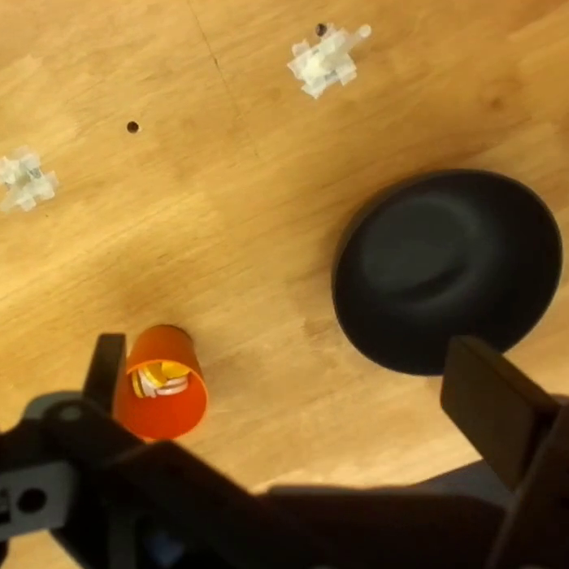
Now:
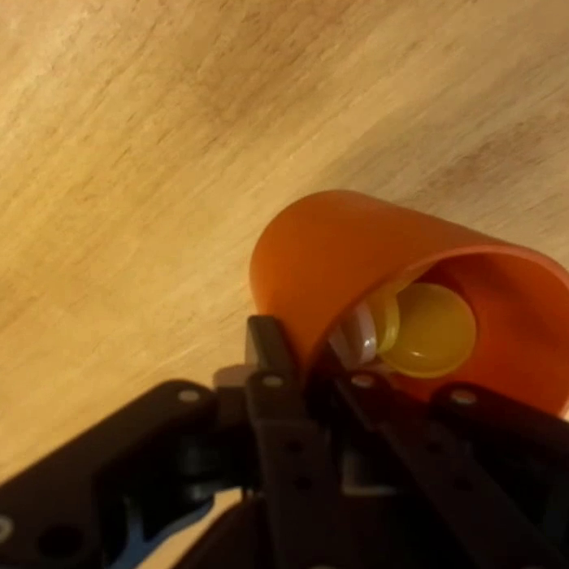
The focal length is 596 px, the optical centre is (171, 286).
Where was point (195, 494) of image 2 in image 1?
on the gripper
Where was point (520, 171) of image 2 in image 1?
[252, 368]
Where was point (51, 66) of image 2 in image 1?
[59, 266]
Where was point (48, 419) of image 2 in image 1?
out of view
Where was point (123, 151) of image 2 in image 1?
[78, 311]
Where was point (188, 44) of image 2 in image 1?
[123, 276]
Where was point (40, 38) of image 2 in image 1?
[59, 254]
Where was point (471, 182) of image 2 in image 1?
[231, 368]
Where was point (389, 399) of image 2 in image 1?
on the gripper
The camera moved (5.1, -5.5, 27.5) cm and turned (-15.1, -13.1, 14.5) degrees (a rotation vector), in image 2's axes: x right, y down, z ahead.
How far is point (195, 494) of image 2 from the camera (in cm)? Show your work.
Same point in image 1: it moves with the camera, so can't triangulate
Estimated depth ≈ 12.3 cm
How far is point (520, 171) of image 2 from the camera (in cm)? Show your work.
Same point in image 1: (252, 368)
Lens distortion: small
Without the rotation = (252, 368) rotated by (15.1, 13.1, -14.5) degrees = (397, 168)
Shift in x = 397 − 520 = -123 px
Pixels from centre = 397 − 171 = 226 px
Depth = (focal length × move right − pixels from centre × move ahead) ÷ shift = (596 × 5.1 − 226 × 27.5) ÷ (-123) = (3039.6 − 6215) ÷ (-123) = -3175.4 ÷ (-123) = 25.8 cm
